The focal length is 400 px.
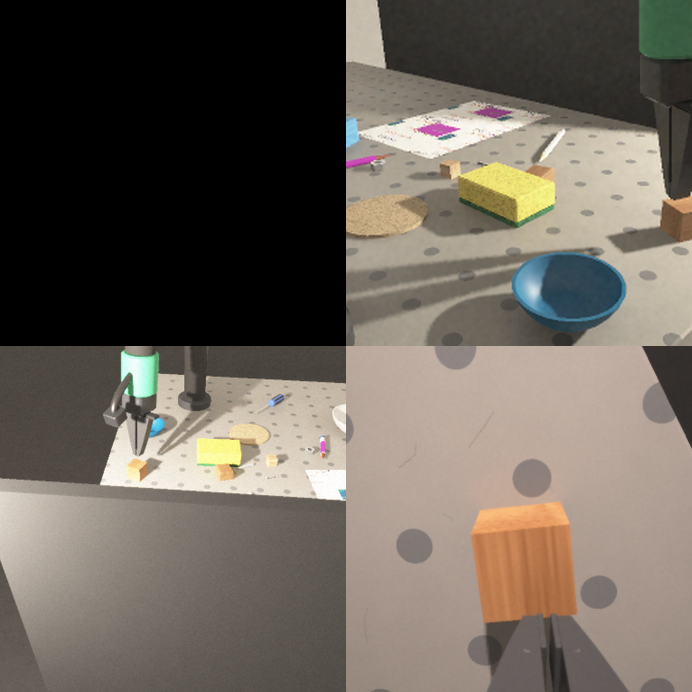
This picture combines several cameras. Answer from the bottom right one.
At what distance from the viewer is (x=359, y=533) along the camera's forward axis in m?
0.164

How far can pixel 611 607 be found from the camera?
17.2cm

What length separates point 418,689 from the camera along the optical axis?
18.3cm

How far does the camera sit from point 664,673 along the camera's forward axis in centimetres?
18.0

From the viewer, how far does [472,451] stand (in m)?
0.155

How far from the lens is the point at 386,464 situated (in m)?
0.156

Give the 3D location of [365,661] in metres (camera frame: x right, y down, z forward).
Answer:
(-0.069, 0.064, 0.180)

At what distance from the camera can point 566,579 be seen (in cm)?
13.4

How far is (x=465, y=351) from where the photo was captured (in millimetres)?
145

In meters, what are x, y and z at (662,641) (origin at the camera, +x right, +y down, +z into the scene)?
(0.061, 0.052, 0.176)

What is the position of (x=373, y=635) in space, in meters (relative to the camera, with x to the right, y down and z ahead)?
(-0.064, 0.051, 0.176)

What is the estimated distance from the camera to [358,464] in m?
0.156
